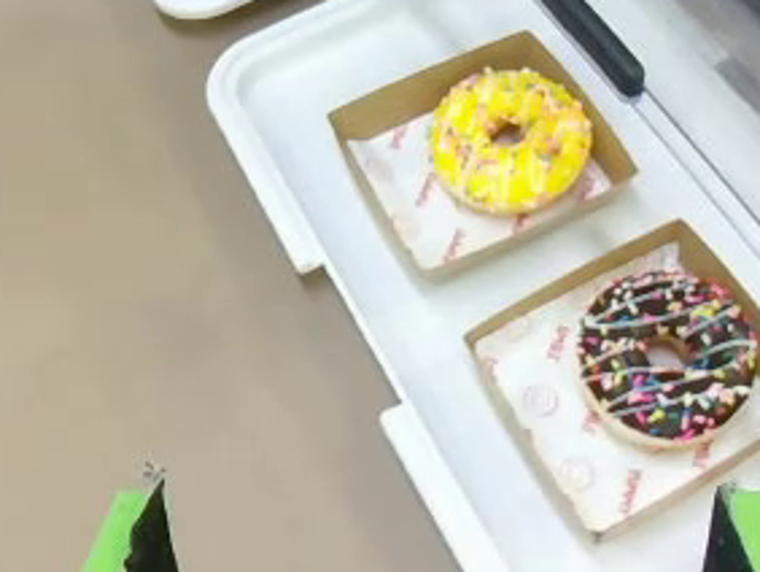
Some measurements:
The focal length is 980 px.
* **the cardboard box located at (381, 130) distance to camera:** 23.8 in
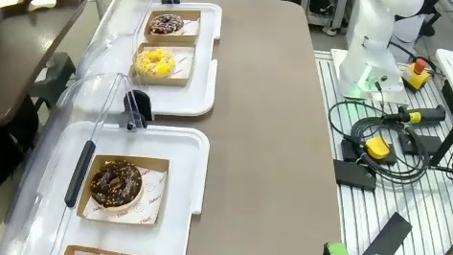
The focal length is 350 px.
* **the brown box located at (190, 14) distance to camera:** 36.7 in
